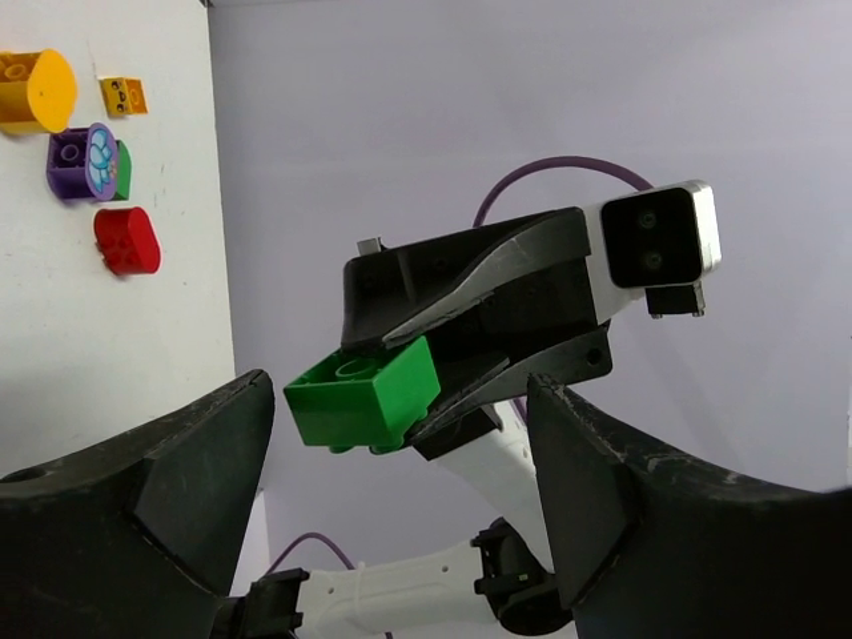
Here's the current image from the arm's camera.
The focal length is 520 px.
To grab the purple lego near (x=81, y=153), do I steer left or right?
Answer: Left
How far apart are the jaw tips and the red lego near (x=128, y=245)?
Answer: 405 millimeters
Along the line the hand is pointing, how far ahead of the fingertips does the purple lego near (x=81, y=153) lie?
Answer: 276 millimeters
